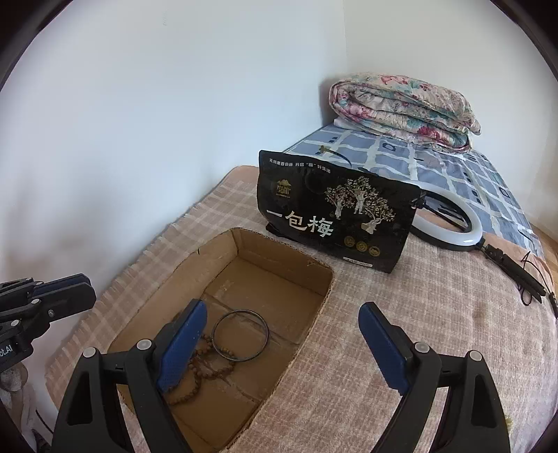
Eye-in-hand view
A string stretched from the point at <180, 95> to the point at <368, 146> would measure 0.683 m.
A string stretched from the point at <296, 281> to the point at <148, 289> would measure 0.241 m.
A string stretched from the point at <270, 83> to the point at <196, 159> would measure 0.362 m.
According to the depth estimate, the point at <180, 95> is 0.322 m from the camera.
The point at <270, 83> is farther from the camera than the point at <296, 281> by 0.245 m.
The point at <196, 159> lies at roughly 0.430 m from the camera.
